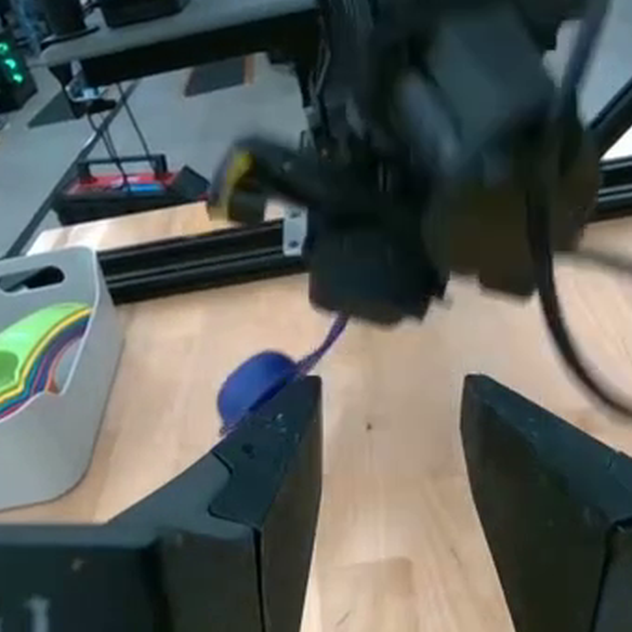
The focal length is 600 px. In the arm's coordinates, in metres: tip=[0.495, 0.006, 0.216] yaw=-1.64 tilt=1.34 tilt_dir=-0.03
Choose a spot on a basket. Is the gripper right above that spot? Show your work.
Basket: at (43, 454)
Spot straight below the gripper: below the image
Gap right in the image ≈ -0.219 m
Gap up in the image ≈ 0.171 m
Image right, in the arm's axes = (cos(yaw), sin(yaw)) = (cos(-1.64), sin(-1.64)) = (-0.069, -0.998)
Image up, in the arm's axes = (-sin(yaw), cos(yaw)) = (0.998, -0.069)
Move = gap right × image right + gap up × image up = -0.219 × (-0.069, -0.998) + 0.171 × (0.998, -0.069) = (0.186, 0.207) m
Target = tip + move = (0.495, 0.006) + (0.186, 0.207) = (0.681, 0.213) m
Distance to move = √(0.186² + 0.207²) = 0.278 m
Lined up (within 0.02 m)? 0.278 ≥ 0.02, so no
